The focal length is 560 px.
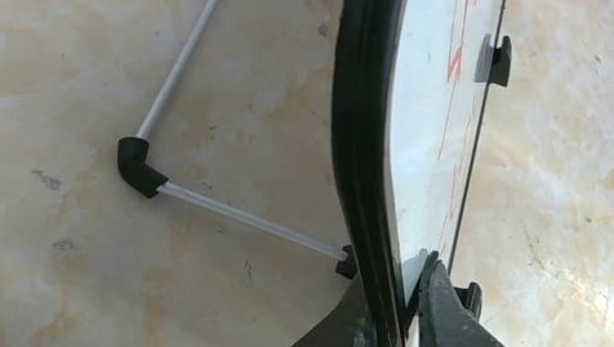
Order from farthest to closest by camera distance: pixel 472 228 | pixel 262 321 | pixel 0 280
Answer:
pixel 472 228 → pixel 262 321 → pixel 0 280

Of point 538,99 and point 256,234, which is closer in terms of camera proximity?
point 256,234

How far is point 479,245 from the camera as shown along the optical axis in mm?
294

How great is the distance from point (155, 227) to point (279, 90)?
0.295 ft

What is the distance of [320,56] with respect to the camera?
0.30 m

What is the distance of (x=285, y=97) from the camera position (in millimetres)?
278

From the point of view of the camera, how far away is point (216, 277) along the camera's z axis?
232mm

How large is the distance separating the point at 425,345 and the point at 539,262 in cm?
24.0

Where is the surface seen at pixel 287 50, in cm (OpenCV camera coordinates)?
(-0.9, -6.1, 28.9)

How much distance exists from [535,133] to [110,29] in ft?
0.83

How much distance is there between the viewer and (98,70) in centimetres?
24.7

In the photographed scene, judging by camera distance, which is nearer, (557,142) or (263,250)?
(263,250)

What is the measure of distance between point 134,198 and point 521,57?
0.27m

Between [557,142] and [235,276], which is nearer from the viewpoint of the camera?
[235,276]

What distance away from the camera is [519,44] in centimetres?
37.7

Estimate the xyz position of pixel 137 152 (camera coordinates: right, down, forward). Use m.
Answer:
(-0.066, -0.008, 0.234)

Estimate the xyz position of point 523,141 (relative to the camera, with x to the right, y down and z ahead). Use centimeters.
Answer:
(13.8, -2.1, 34.0)

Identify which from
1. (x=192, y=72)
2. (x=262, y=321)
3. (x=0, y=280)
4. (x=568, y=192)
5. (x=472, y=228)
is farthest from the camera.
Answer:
(x=568, y=192)

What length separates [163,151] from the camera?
24.4cm

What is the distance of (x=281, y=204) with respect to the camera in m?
0.26

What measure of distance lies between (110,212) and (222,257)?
0.150ft

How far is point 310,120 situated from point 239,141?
0.128ft

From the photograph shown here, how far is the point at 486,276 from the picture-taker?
0.29m
